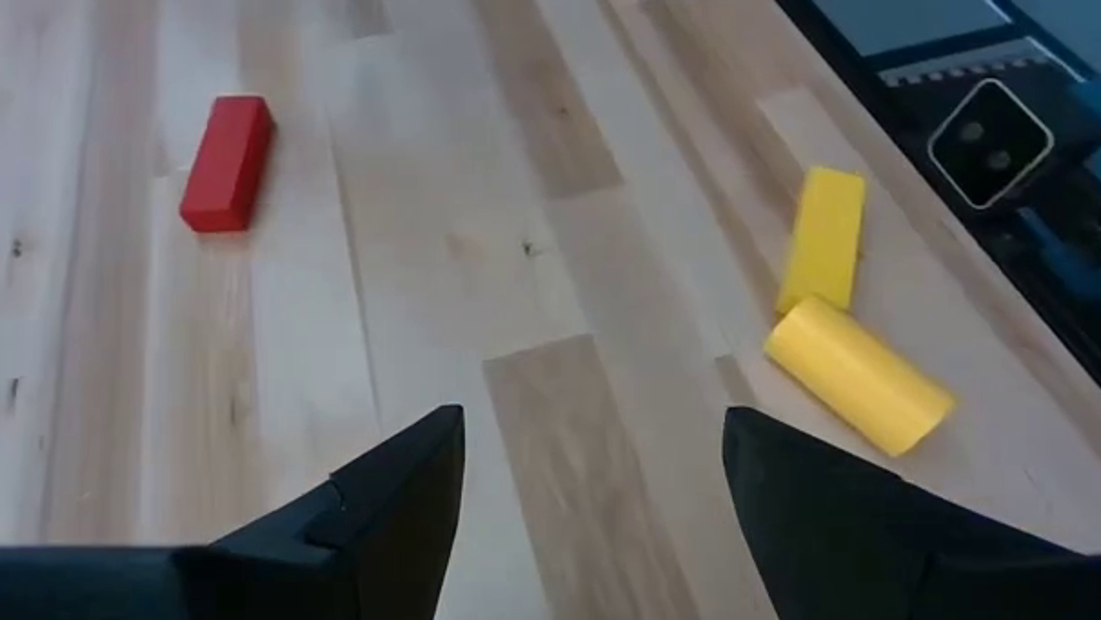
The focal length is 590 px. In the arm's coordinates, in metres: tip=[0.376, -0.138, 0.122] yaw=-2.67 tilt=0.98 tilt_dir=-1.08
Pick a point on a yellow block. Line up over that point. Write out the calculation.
Yellow block: pixel (860, 379)
Where the gripper would land: (583, 578)
Error right in the picture ≈ 0.098 m
Error up in the picture ≈ 0.058 m
Picture right, in the arm's axes = (cos(yaw), sin(yaw)) = (cos(-2.67), sin(-2.67)) = (-0.891, -0.454)
Picture up, in the arm's axes = (-sin(yaw), cos(yaw)) = (0.454, -0.891)
Move = error right × picture right + error up × picture up = 0.098 × (-0.891, -0.454) + 0.058 × (0.454, -0.891) = (-0.061, -0.096) m
Target = tip + move = (0.376, -0.138) + (-0.061, -0.096) = (0.315, -0.234) m
Distance to move = √((-0.061)² + (-0.096)²) = 0.114 m
Already lined up (within 0.02 m)? 0.114 ≥ 0.02, so no
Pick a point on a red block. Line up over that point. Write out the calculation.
Red block: pixel (238, 130)
Where the gripper would land: (583, 578)
Error right in the picture ≈ -0.157 m
Error up in the picture ≈ 0.194 m
Picture right, in the arm's axes = (cos(yaw), sin(yaw)) = (cos(-2.67), sin(-2.67)) = (-0.891, -0.454)
Picture up, in the arm's axes = (-sin(yaw), cos(yaw)) = (0.454, -0.891)
Move = error right × picture right + error up × picture up = -0.157 × (-0.891, -0.454) + 0.194 × (0.454, -0.891) = (0.228, -0.102) m
Target = tip + move = (0.376, -0.138) + (0.228, -0.102) = (0.604, -0.240) m
Distance to move = √(0.228² + (-0.102)²) = 0.250 m
Already lined up (within 0.02 m)? 0.250 ≥ 0.02, so no
